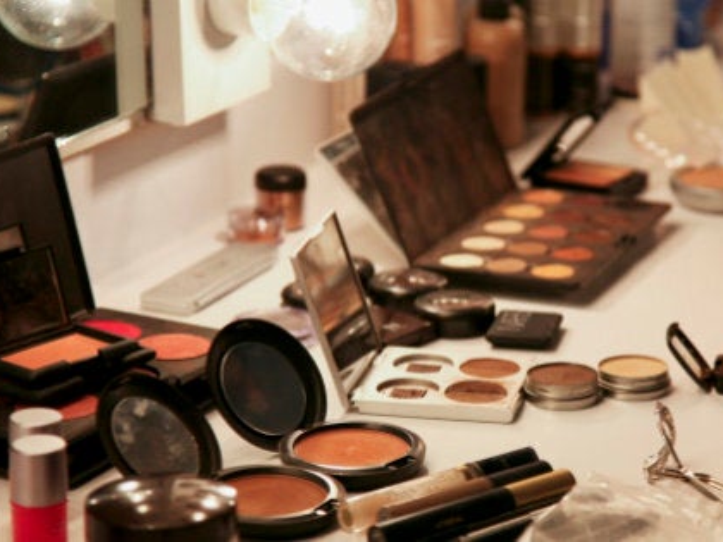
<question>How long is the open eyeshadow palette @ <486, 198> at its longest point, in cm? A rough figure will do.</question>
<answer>24 centimeters.</answer>
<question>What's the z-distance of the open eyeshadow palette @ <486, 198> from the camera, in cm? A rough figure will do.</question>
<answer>220 centimeters.</answer>
